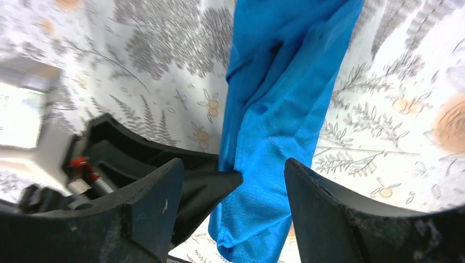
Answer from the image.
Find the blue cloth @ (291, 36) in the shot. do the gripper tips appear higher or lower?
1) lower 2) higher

1) lower

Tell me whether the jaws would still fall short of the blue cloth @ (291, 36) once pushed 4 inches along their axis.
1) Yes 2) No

2) No

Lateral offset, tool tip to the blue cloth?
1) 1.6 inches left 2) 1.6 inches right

2) 1.6 inches right

